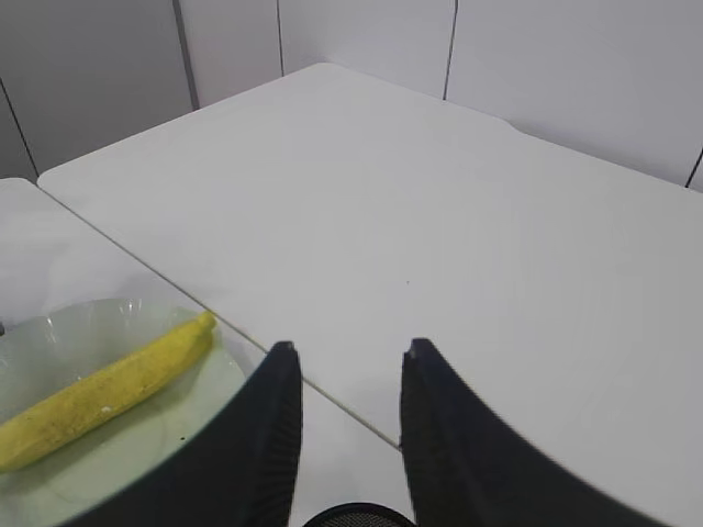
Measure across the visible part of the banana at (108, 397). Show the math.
Actual size ≈ 3.8 cm
Opposite edges: (94, 372), (118, 414)
Size in the image = sqrt((118 - 94)^2 + (414 - 372)^2) = 48 px
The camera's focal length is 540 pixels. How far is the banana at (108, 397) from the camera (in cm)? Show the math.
Distance from the camera = focal length * actual size / size in the image = 540 * 3.8 / 48 = 42.8 cm
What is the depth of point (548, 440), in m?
0.44
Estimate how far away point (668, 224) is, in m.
0.67
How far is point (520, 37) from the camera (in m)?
0.83
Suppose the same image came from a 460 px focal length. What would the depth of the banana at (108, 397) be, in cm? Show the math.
Distance from the camera = focal length * actual size / size in the image = 460 * 3.8 / 48 = 36.4 cm
